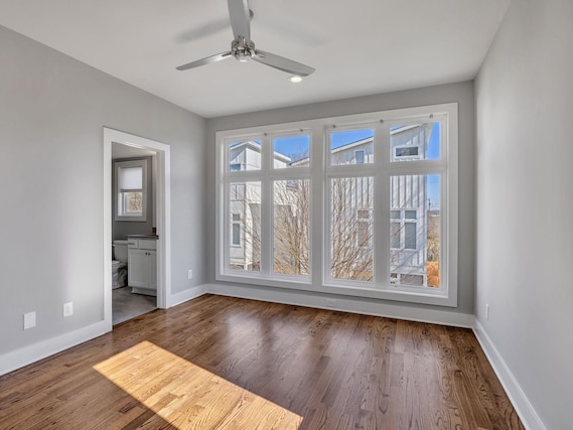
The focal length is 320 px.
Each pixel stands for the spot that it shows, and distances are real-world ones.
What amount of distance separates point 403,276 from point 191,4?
11.1 feet

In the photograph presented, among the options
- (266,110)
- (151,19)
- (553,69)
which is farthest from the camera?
(266,110)

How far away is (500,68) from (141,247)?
4590 millimetres

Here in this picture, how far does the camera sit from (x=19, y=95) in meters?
2.42

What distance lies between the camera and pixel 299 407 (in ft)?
6.58

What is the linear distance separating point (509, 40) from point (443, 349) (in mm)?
2491

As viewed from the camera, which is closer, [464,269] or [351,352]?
[351,352]

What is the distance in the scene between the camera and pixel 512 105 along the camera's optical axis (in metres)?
2.17

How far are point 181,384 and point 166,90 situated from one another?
3038 millimetres

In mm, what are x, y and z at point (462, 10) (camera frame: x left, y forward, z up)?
(-1226, 2246, 1426)

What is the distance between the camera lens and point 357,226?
13.0 feet

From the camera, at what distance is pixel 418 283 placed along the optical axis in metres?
3.72

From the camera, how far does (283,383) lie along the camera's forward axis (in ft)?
7.50

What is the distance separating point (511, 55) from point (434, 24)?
1.91 feet

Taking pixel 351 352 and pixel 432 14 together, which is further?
pixel 351 352

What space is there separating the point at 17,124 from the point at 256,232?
289 cm

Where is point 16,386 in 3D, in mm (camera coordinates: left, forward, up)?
(1905, 2159, -1208)

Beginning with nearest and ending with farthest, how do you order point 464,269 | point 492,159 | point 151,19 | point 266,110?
point 151,19 < point 492,159 < point 464,269 < point 266,110

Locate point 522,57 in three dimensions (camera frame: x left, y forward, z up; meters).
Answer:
(-1.43, 1.98, 0.96)

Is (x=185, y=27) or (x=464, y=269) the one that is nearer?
(x=185, y=27)

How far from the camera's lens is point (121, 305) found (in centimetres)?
405

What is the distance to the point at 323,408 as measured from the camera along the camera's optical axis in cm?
200

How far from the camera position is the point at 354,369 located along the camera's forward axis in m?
2.51
